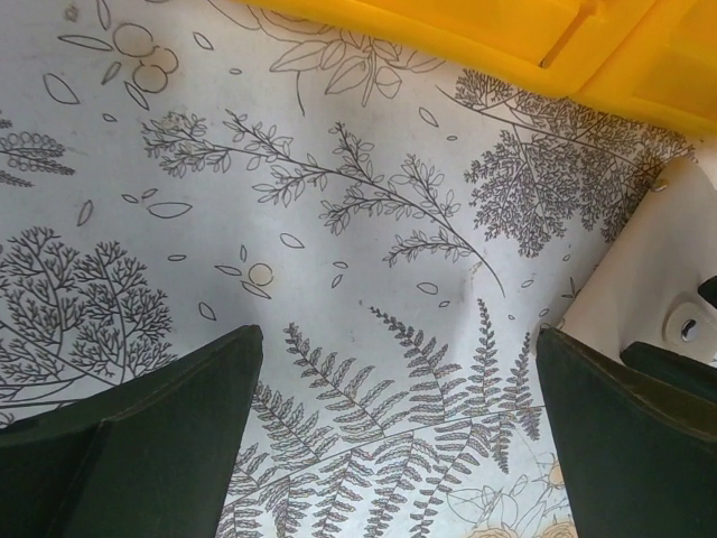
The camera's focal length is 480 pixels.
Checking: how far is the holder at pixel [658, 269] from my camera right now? It's 183 millimeters away.
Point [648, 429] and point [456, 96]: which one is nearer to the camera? Point [648, 429] sits closer.
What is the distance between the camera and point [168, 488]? Estimated at 95 millimeters.
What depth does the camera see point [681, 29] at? Approximately 187 millimeters.
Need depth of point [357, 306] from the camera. Somewhere near 165 millimeters.
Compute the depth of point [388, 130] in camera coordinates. Looks like 159 millimeters.
